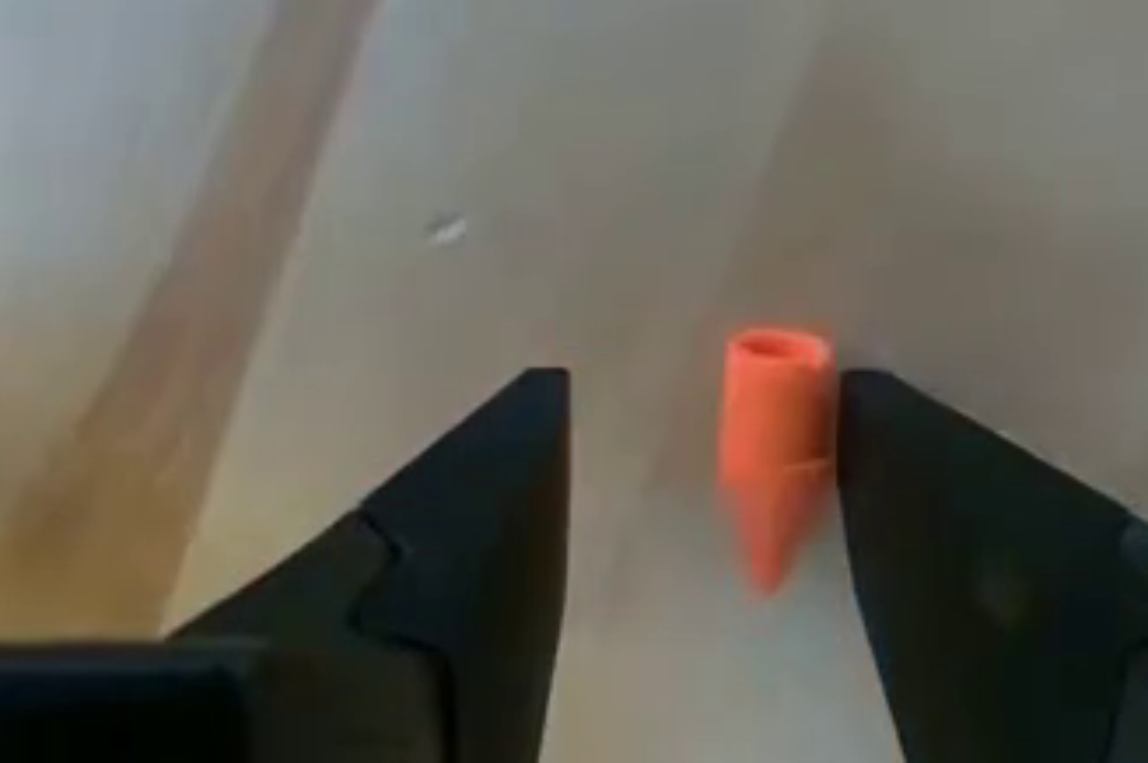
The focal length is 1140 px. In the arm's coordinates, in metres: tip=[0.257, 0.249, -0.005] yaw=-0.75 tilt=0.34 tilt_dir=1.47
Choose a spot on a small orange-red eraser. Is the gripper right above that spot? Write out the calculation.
Small orange-red eraser: pixel (775, 435)
Spot straight below the gripper: (732, 413)
Offset right in the image ~ 0.004 m
Offset up in the image ~ -0.003 m
Image right, in the arm's axes = (cos(yaw), sin(yaw)) = (cos(-0.75), sin(-0.75)) = (0.732, -0.682)
Image up, in the arm's axes = (-sin(yaw), cos(yaw)) = (0.682, 0.732)
Move = offset right * image right + offset up * image up = 0.004 * (0.732, -0.682) + (-0.003) * (0.682, 0.732) = (0.001, -0.005) m
New position = tip + move = (0.257, 0.249) + (0.001, -0.005) = (0.258, 0.244) m
Distance to move = sqrt(0.001**2 + (-0.005)**2) = 0.005 m
Lined up (within 0.02 m)? 0.005 < 0.02, so yes
